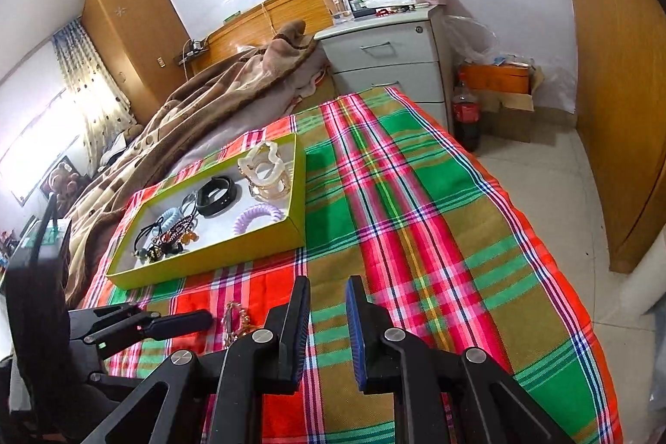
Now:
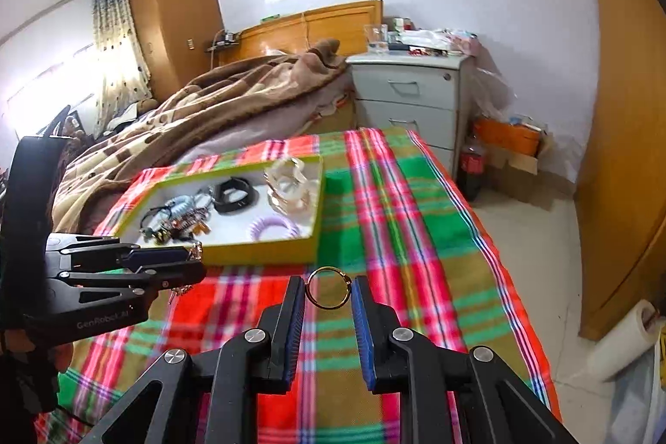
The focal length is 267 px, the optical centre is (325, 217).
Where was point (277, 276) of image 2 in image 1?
[268, 269]
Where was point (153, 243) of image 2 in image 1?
[148, 262]
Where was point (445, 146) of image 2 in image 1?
[433, 100]
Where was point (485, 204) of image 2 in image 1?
[486, 151]
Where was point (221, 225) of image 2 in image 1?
[208, 228]
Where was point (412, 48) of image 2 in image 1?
[377, 10]
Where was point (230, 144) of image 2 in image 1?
[214, 146]
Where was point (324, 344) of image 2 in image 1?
[324, 335]
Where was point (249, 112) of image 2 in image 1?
[228, 111]
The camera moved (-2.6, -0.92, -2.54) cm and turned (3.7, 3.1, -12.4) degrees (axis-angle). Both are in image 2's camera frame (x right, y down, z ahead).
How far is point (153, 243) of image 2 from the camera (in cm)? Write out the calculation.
Same point in image 1: (148, 262)
Lens distortion: too large to triangulate
Estimated depth ≈ 29.5 cm
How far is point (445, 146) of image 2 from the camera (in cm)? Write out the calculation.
Same point in image 1: (433, 100)
Lens distortion: too large to triangulate
Estimated depth ≈ 82.9 cm
